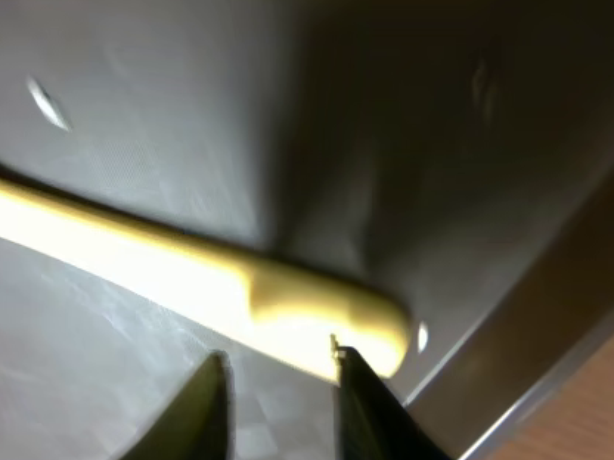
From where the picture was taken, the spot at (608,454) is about 5.7 inches away.
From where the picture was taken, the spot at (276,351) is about 4.7 inches away.
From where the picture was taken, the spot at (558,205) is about 4.3 inches away.
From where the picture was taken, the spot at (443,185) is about 4.2 inches away.
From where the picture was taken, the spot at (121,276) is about 4.5 inches away.
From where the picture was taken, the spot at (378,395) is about 3.1 inches away.
